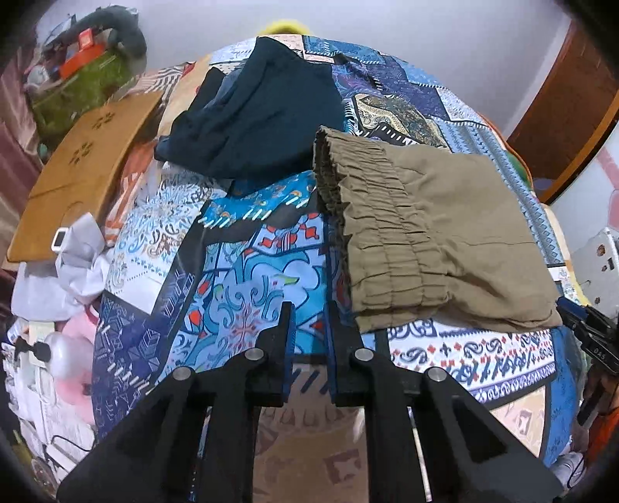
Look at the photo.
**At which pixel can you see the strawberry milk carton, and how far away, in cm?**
There isn't a strawberry milk carton in this view.

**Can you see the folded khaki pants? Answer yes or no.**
yes

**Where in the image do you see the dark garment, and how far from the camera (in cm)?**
<263, 112>, 32cm

